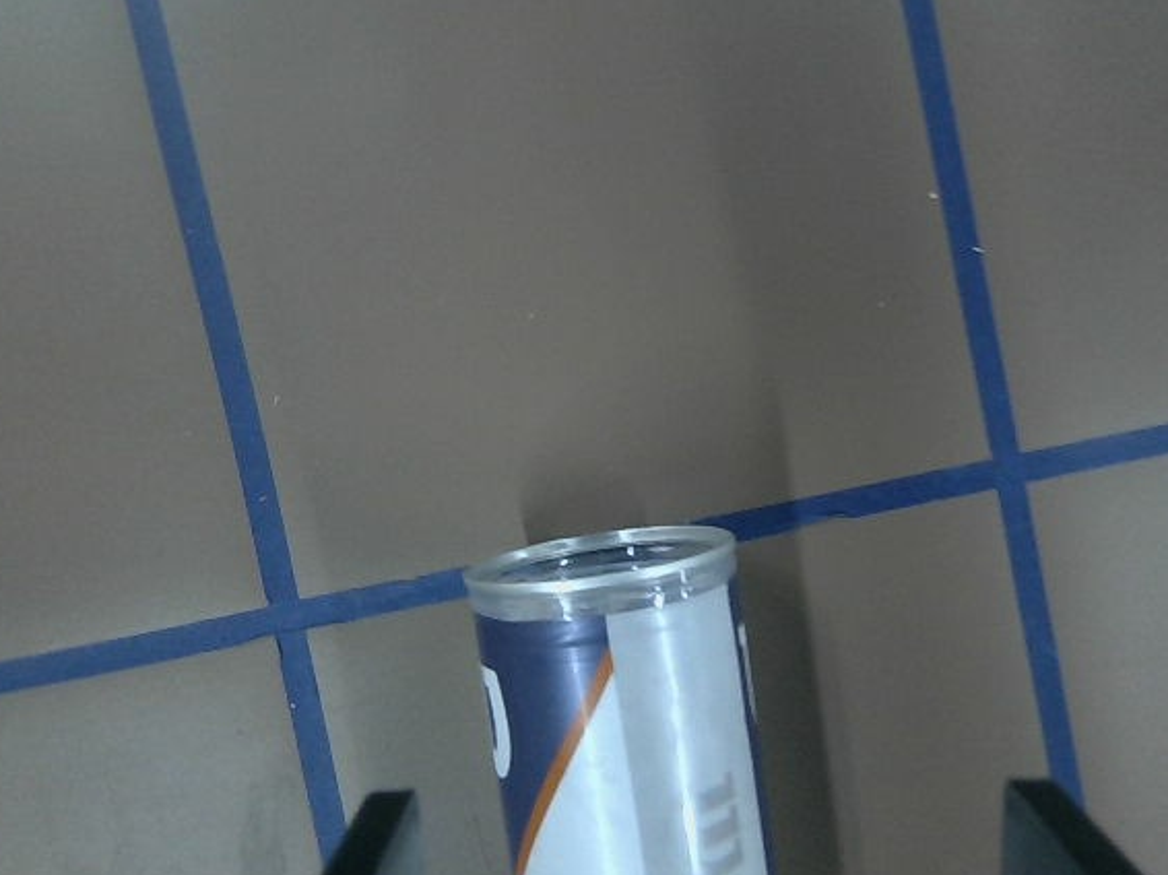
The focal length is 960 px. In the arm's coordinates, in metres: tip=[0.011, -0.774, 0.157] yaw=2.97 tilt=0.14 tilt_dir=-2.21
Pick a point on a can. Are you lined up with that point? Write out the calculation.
Can: at (618, 684)
Where the gripper would land: (664, 700)
Gap right in the image ≈ -0.012 m
Gap up in the image ≈ 0.005 m
Image right, in the arm's axes = (cos(yaw), sin(yaw)) = (cos(2.97), sin(2.97)) = (-0.985, 0.171)
Image up, in the arm's axes = (-sin(yaw), cos(yaw)) = (-0.171, -0.985)
Move = gap right * image right + gap up * image up = -0.012 * (-0.985, 0.171) + 0.005 * (-0.171, -0.985) = (0.011, -0.007) m
New position = tip + move = (0.011, -0.774) + (0.011, -0.007) = (0.022, -0.781) m
Distance to move = sqrt(0.011^2 + (-0.007)^2) = 0.013 m
Lined up (within 0.02 m)? 0.013 < 0.02, so yes
